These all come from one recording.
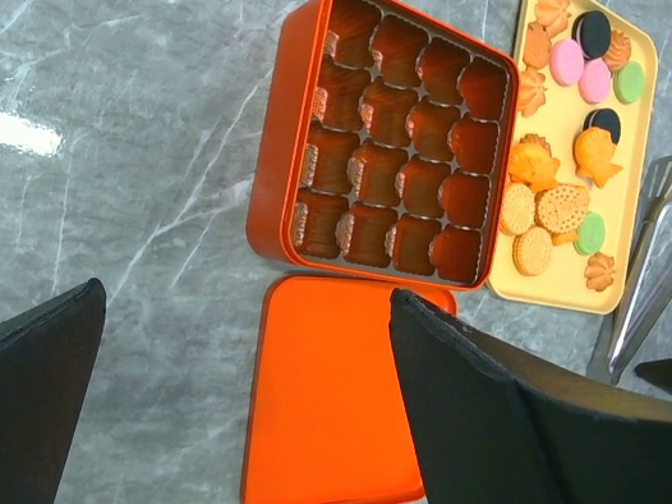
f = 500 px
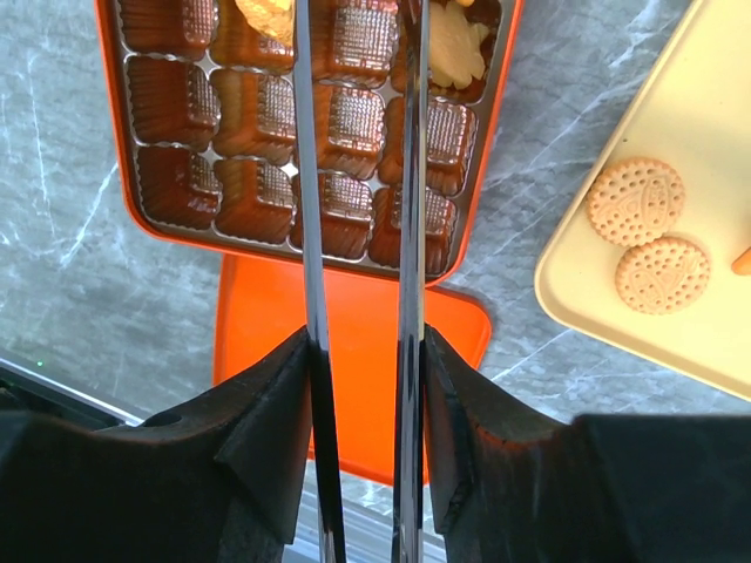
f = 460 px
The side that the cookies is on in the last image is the right.
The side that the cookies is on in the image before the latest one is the right.
